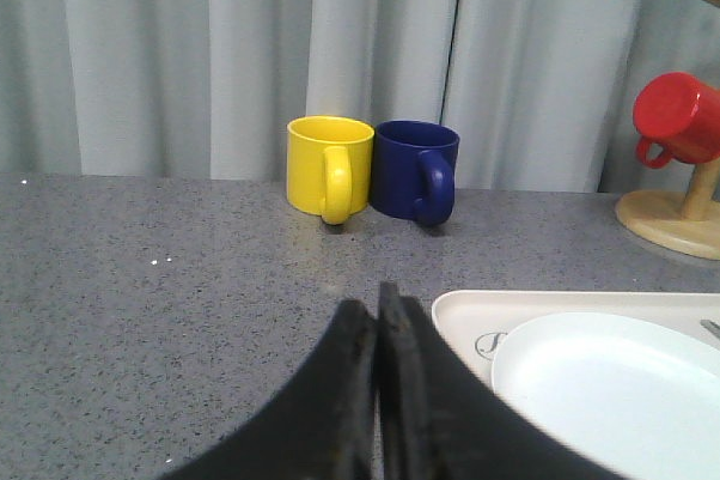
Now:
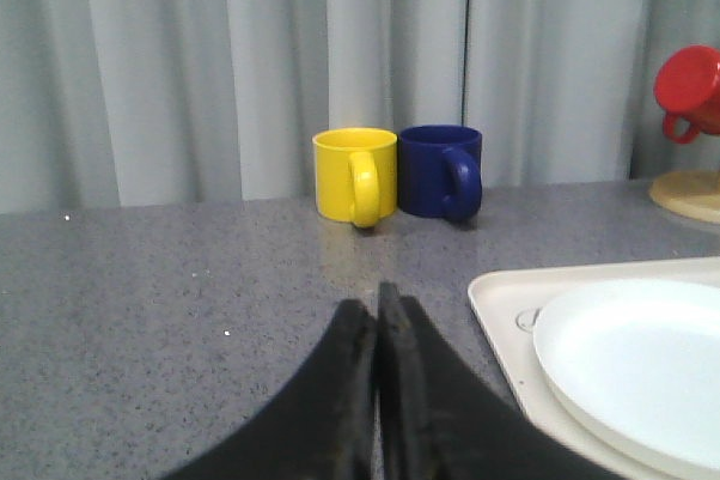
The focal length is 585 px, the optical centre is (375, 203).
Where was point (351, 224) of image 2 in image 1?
[319, 218]
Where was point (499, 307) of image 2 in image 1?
[460, 328]
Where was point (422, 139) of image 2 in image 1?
[400, 138]
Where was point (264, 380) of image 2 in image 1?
[219, 392]
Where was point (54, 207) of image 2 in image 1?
[10, 169]
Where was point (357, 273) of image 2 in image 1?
[321, 275]
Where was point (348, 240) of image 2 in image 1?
[316, 235]
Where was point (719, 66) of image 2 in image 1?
[698, 96]
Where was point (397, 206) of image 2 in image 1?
[368, 202]
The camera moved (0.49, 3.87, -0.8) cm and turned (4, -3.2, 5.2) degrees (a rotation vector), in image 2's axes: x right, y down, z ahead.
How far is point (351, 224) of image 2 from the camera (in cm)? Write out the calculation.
Same point in image 1: (319, 218)
Lens distortion: small
Corrected for the turn = (319, 218) rotated by (-4, 3.2, -5.2) degrees = (355, 262)
Disparity in y = 262 − 224 = 38 px
Pixels from centre = 262 − 203 = 59 px
Depth = (focal length × move down − pixels from centre × move ahead) / disparity = (585 × 3.87 − 59 × (-0.8)) / 38 = (2263.95 − (-47.2)) / 38 = 2311.15 / 38 = 60.8 cm
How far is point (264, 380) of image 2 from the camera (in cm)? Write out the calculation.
Same point in image 1: (219, 392)
Lens distortion: small
Corrected for the turn = (219, 392) rotated by (-4, 3.2, -5.2) degrees = (270, 448)
Disparity in y = 448 − 380 = 68 px
Pixels from centre = 448 − 203 = 245 px
Depth = (focal length × move down − pixels from centre × move ahead) / disparity = (585 × 3.87 − 245 × (-0.8)) / 68 = (2263.95 − (-196)) / 68 = 2459.95 / 68 = 36.2 cm
